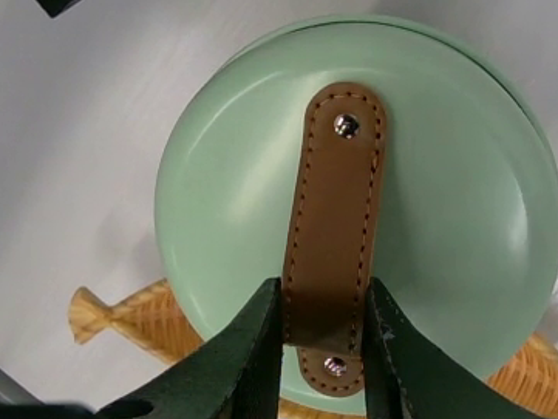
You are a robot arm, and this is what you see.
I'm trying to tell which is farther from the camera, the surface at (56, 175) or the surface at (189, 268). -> the surface at (56, 175)
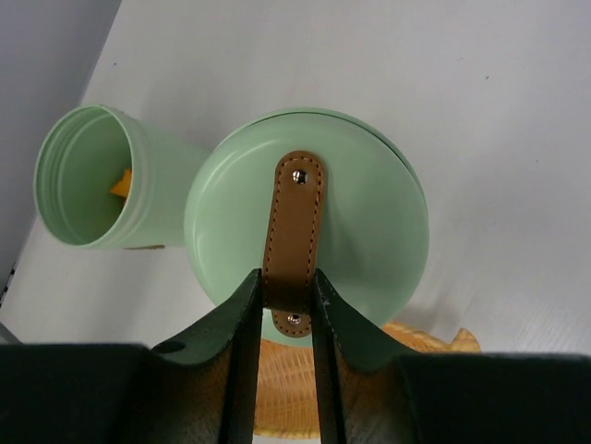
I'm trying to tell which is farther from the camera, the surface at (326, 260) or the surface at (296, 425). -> the surface at (296, 425)
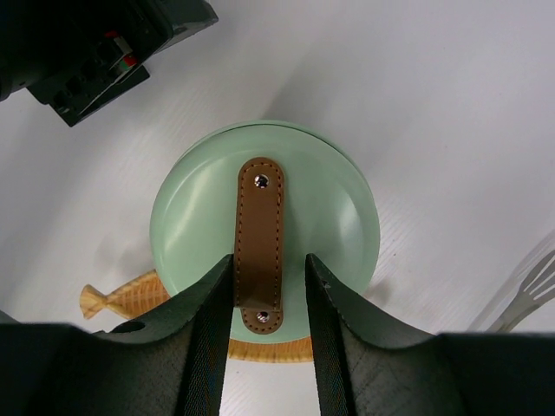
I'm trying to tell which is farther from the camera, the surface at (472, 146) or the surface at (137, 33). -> the surface at (472, 146)
